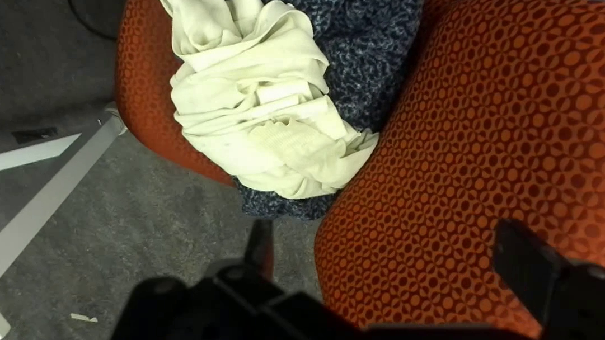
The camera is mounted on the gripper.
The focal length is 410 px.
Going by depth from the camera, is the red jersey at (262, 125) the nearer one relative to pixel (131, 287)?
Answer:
I don't see any red jersey in this image.
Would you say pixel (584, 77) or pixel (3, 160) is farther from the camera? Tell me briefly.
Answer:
Pixel (3, 160) lies farther out.
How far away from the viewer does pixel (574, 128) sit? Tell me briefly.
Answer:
Pixel (574, 128) sits about 34.8 cm away.
